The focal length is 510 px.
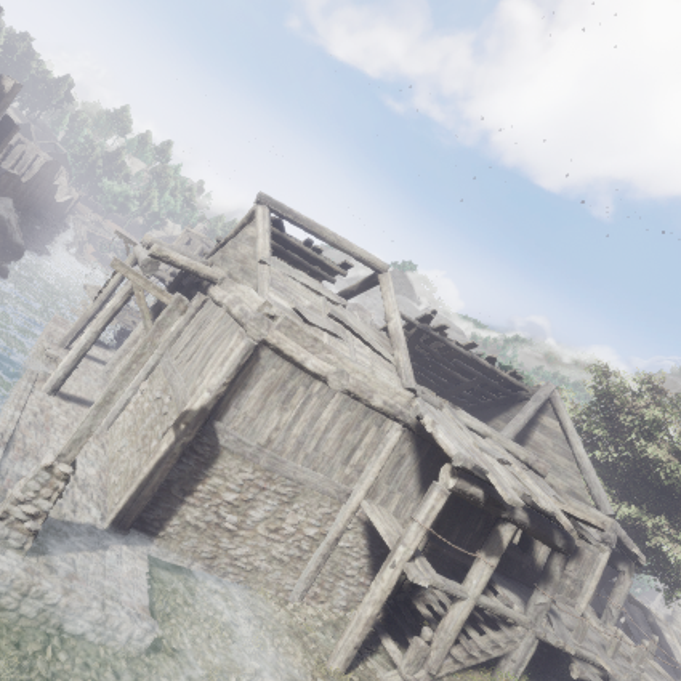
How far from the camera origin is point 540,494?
13.5 m

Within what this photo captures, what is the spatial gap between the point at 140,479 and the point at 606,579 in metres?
23.5

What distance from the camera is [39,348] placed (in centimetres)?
1770

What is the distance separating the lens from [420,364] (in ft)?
73.9

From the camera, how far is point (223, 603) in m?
12.2

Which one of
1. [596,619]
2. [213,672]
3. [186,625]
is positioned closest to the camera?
[213,672]

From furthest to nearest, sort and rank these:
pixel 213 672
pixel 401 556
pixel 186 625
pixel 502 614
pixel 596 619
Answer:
pixel 596 619 > pixel 502 614 > pixel 401 556 > pixel 186 625 > pixel 213 672

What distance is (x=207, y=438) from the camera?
11.8 metres

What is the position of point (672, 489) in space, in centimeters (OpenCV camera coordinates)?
(1441, 635, 2577)

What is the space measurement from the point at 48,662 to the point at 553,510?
10.5 metres

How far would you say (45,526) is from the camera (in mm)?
9683

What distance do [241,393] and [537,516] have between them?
778 centimetres

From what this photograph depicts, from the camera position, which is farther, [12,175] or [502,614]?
[12,175]

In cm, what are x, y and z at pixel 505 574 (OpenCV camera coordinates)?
(473, 681, 1697)

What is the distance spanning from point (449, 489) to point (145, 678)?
6968 millimetres

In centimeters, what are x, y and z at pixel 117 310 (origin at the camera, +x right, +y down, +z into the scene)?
(-669, -92, 1460)

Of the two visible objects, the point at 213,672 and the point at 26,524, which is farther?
the point at 213,672

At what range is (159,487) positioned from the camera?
11.5m

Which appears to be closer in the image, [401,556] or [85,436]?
[85,436]

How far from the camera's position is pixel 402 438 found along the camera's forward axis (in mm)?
14199

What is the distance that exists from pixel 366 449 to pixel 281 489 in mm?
2416

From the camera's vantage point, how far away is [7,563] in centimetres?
812

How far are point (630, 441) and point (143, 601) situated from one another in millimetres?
21772
